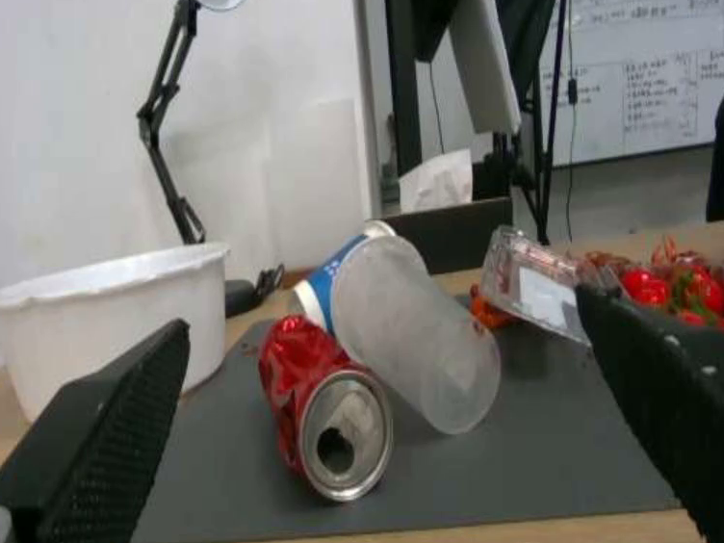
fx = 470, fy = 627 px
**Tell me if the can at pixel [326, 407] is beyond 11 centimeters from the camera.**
yes

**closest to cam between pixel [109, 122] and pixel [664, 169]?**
pixel [109, 122]

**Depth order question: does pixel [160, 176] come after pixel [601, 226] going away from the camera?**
no

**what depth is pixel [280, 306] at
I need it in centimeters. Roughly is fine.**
70 centimeters

